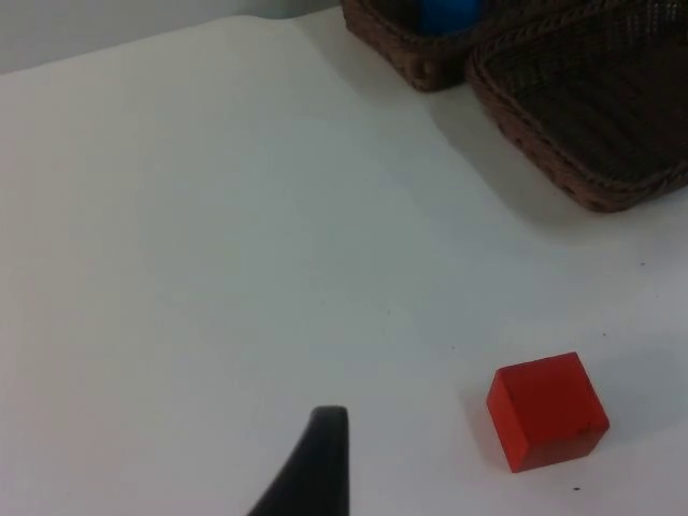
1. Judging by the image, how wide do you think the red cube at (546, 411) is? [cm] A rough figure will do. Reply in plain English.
The red cube at (546, 411) has a width of 7 centimetres.
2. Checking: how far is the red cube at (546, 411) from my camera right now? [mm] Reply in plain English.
The red cube at (546, 411) appears at a camera distance of 375 millimetres.
